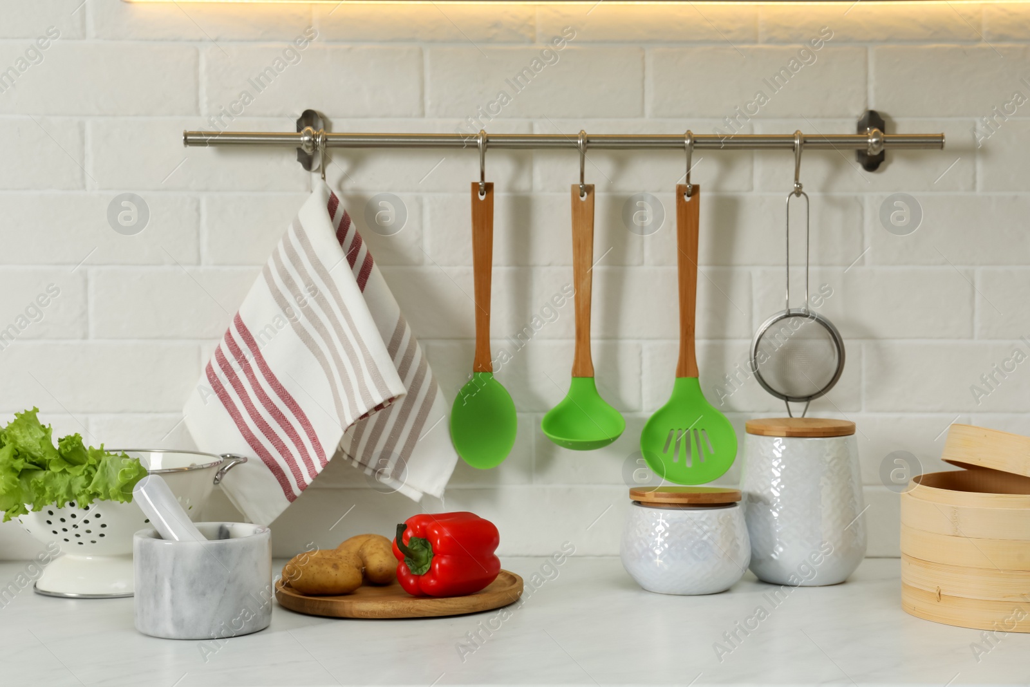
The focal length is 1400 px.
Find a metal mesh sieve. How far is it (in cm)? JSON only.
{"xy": [798, 345], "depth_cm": 149.8}
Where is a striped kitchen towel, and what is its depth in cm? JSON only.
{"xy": [319, 375], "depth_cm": 143.4}
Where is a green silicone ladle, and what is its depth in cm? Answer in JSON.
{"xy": [483, 391], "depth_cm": 149.1}
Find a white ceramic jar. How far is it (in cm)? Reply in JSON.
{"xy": [803, 499], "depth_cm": 136.6}
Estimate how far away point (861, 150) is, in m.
1.510
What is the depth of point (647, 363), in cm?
151.6
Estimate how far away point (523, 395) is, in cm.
151.6
